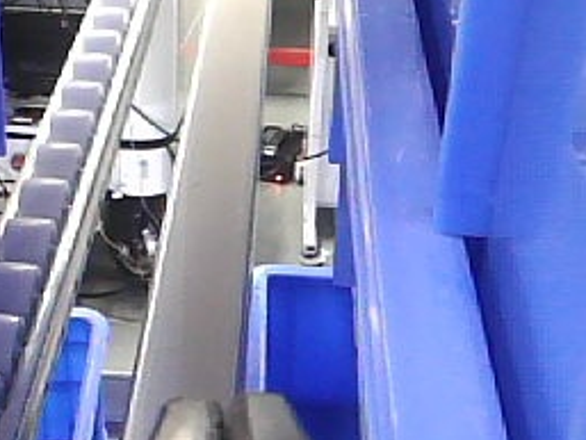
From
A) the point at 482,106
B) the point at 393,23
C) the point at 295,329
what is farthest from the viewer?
the point at 295,329

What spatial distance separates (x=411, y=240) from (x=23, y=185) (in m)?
0.35

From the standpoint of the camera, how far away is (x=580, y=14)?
18.4 cm

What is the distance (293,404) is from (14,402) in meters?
0.72

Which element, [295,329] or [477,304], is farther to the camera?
[295,329]

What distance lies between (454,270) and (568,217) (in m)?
0.04

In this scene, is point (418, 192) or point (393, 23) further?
point (393, 23)

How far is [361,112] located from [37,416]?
0.22 metres

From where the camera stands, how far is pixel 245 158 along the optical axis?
554 millimetres

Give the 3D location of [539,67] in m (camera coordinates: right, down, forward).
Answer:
(0.042, -0.026, 0.193)

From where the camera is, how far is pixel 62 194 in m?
0.53

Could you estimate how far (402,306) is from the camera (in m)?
0.21

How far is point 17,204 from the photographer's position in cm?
53.5

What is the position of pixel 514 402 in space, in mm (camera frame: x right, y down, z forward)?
(38, 32, 201)

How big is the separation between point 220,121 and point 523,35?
396 mm

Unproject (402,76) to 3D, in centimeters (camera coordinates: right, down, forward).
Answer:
(2.9, -3.8, 30.2)

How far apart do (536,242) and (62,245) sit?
34.6 centimetres

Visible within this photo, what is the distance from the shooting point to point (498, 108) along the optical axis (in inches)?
8.17

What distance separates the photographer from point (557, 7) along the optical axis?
18.4 centimetres

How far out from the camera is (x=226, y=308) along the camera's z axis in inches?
17.40

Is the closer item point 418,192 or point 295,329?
point 418,192

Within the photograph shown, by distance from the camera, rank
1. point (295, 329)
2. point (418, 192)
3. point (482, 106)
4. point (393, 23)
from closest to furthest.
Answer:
1. point (482, 106)
2. point (418, 192)
3. point (393, 23)
4. point (295, 329)

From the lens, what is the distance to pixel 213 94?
0.61m
